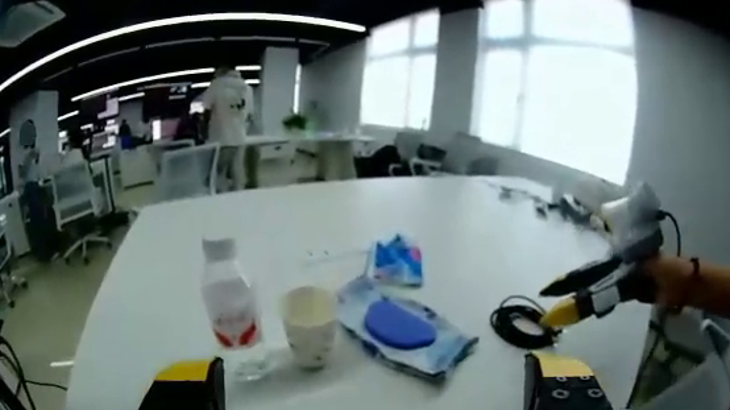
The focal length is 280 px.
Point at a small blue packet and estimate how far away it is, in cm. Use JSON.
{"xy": [397, 259], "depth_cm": 51.2}
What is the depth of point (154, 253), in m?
0.509
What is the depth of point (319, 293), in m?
0.322
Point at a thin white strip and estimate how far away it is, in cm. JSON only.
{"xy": [303, 20], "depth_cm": 317.8}
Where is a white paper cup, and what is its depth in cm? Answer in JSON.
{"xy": [308, 307], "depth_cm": 30.2}
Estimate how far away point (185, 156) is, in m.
1.264
